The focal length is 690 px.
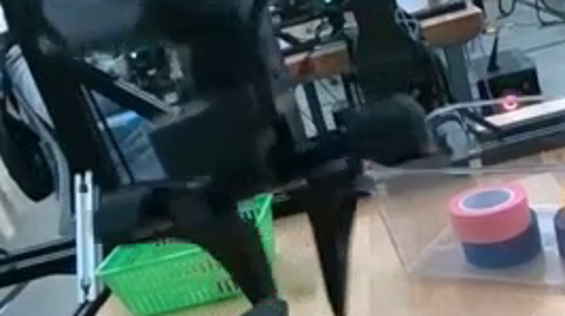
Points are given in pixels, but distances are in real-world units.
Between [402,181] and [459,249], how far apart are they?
6.8 cm

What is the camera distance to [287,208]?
786 mm

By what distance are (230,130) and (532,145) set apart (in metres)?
0.477

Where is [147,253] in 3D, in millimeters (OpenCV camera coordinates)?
(-129, 95, 690)

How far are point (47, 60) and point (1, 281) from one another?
0.931 ft

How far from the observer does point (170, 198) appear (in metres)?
0.368

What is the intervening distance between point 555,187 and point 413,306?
0.445 feet

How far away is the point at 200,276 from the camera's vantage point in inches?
24.02

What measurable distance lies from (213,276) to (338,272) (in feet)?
0.845

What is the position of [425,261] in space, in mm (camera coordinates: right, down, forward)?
(114, 82, 529)

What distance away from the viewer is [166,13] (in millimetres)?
325

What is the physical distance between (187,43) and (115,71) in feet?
1.464

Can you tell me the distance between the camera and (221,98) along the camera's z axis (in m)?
0.347

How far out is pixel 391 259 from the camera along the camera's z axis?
588mm

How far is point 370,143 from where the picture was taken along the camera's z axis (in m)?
0.354

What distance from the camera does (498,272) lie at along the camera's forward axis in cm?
49.0

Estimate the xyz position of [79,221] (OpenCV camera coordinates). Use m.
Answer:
(-0.219, 0.072, 0.786)

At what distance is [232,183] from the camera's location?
36.2 centimetres
